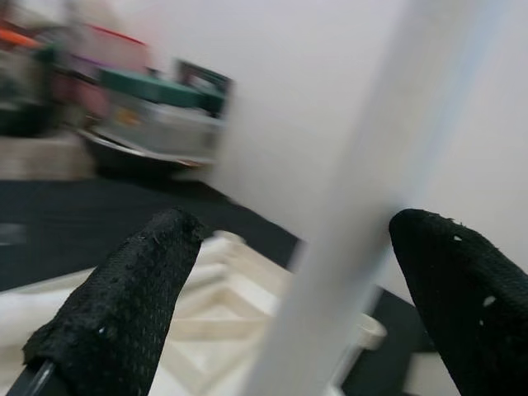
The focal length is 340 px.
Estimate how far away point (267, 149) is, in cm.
89.3
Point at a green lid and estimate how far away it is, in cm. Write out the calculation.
Pixel: (140, 86)
Opposite edges: (100, 75), (199, 100)
Apparent size = sqrt((199 - 100)**2 + (100 - 75)**2) = 102 px
Actual size ~ 24.9 cm
Depth = focal length * actual size / apparent size = 340 * 24.9 / 102 = 83.0 cm
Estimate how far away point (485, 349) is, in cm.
6.2
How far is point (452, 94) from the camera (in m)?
0.09
